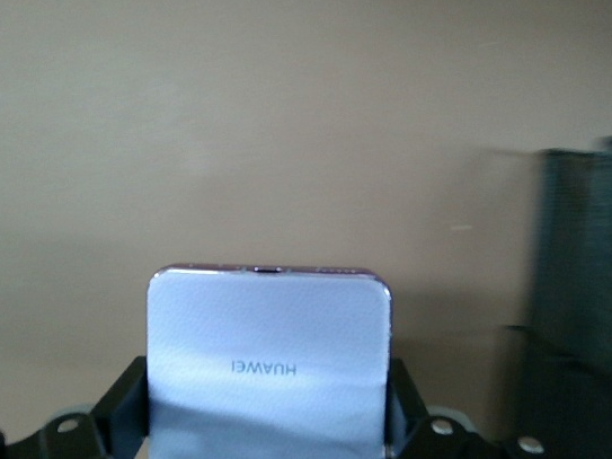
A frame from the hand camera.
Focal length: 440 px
What's the range from the camera to the surface at (x=586, y=407) (centimetres)? 25 cm
How far from the camera would you say the surface at (x=449, y=211) is (centimetres)? 32 cm
Which is the more distant of the surface at (x=121, y=111) and the surface at (x=530, y=447)? The surface at (x=121, y=111)
Using depth, how far is the surface at (x=139, y=49) from the surface at (x=586, y=407) (centimetres)? 37 cm
Would you say the surface at (x=51, y=193) sits under 59 cm away from the camera? Yes
If I'm looking through this camera, how far away is the surface at (x=366, y=140) (centimetres)? 32 cm
